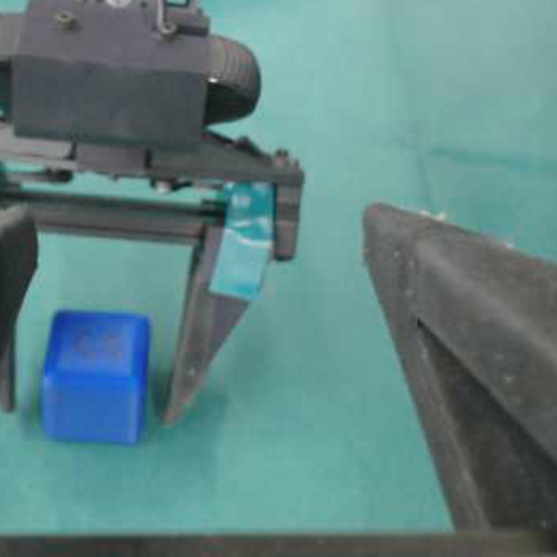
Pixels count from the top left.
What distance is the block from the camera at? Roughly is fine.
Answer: 39 centimeters
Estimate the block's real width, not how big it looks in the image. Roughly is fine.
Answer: 4 centimeters
